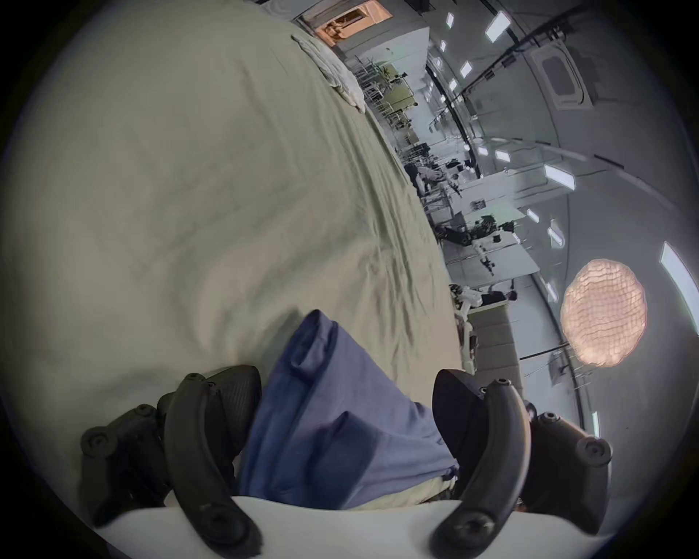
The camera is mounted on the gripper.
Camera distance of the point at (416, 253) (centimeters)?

52.5 cm

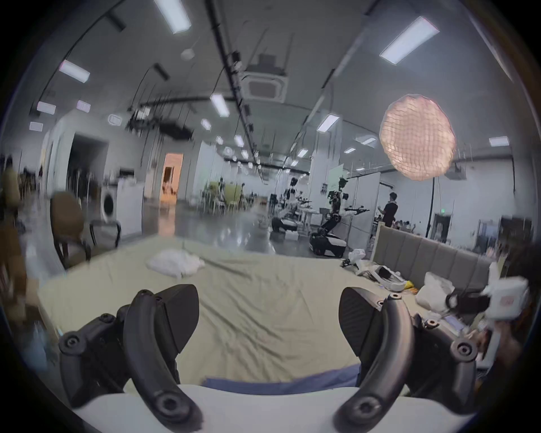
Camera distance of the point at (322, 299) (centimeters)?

67.3 cm

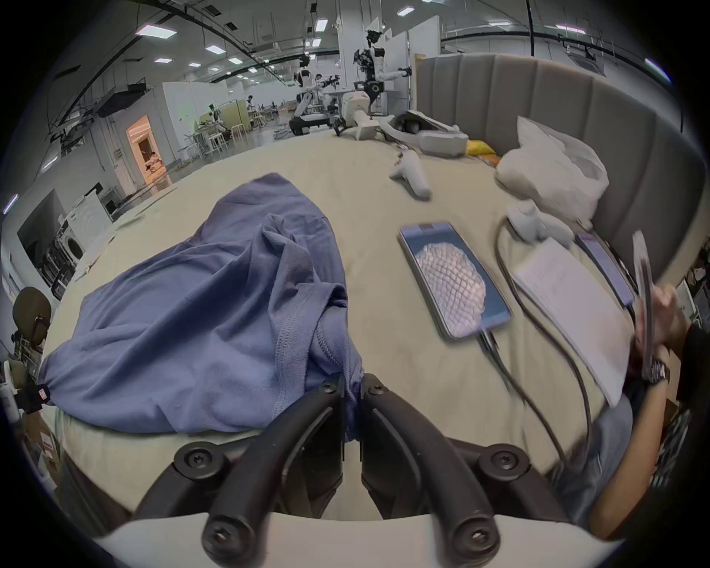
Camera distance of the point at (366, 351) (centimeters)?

15.5 cm

